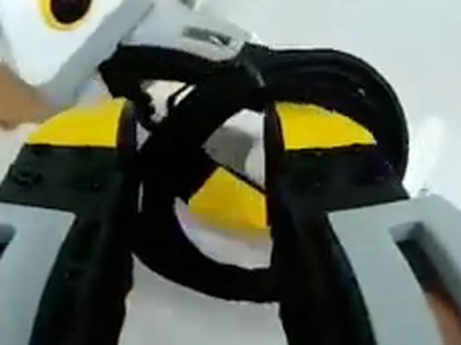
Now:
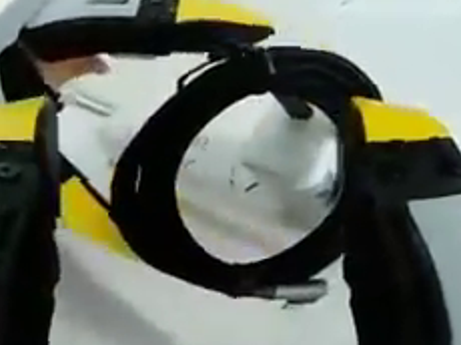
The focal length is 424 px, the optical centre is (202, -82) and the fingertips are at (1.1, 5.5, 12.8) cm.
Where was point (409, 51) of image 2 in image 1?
[425, 35]
